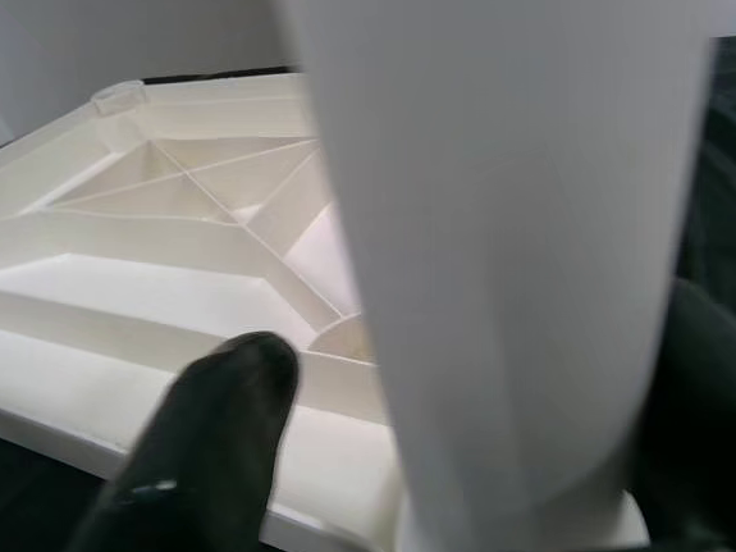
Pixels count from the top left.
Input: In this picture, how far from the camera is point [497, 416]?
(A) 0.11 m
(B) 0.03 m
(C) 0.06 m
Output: (C) 0.06 m
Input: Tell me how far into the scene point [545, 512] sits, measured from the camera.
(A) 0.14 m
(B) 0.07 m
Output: (B) 0.07 m
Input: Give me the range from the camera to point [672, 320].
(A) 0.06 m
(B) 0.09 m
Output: (A) 0.06 m
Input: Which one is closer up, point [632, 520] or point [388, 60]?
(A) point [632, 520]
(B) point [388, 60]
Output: (B) point [388, 60]
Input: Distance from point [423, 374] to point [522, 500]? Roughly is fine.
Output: 0.02 m
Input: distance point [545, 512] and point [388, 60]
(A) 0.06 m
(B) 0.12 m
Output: (A) 0.06 m
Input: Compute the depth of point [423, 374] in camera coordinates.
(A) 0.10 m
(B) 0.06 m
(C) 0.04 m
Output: (B) 0.06 m
